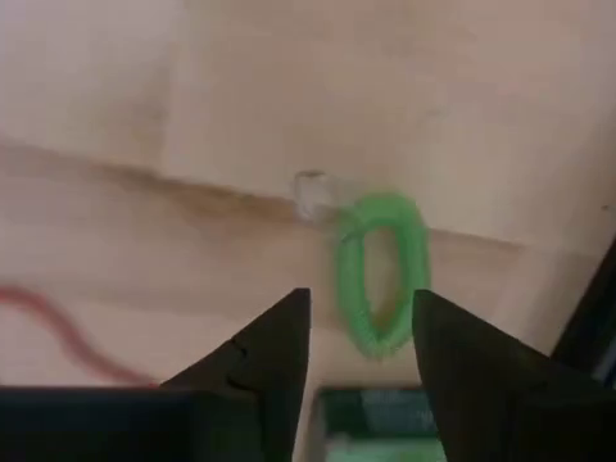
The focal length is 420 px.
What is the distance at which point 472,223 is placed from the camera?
142 millimetres

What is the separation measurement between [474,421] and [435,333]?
0.064 feet

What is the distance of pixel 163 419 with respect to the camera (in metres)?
0.035

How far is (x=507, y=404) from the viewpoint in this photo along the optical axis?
59mm

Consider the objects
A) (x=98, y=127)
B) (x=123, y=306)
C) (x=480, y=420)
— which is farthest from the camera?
(x=123, y=306)

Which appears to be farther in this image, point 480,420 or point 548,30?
point 548,30

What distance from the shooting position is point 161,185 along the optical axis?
0.408 ft

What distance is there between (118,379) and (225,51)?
11.8cm

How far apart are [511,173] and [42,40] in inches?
5.51

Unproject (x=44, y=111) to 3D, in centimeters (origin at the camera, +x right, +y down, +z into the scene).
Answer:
(-6.9, -3.2, 11.3)

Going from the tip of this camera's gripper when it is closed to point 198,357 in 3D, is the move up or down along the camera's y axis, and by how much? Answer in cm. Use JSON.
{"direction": "down", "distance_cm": 2.7}

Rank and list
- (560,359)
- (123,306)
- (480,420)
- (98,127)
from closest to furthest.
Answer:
(480,420) < (98,127) < (123,306) < (560,359)

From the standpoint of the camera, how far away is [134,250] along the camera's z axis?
132mm

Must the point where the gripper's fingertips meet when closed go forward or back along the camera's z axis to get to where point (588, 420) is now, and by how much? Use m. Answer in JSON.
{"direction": "back", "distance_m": 0.065}

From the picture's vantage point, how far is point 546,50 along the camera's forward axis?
0.395 ft

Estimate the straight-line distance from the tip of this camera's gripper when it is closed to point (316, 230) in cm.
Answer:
3.7

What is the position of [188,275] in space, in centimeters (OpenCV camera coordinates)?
(-3.9, 1.4, 13.8)

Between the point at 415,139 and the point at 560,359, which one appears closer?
the point at 415,139

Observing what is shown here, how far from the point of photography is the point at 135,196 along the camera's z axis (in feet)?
0.410

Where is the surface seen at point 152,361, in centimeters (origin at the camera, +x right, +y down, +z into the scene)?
(-5.5, 4.6, 15.0)

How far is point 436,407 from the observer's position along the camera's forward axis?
8.7 centimetres

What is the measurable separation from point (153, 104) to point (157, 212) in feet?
0.104

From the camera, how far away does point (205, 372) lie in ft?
0.209

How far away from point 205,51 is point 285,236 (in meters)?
0.059

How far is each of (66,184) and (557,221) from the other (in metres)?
0.161

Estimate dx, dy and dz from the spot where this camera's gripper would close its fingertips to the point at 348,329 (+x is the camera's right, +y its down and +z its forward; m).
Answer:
(-0.001, 0.018, 0.047)

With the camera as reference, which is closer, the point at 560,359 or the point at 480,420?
the point at 480,420
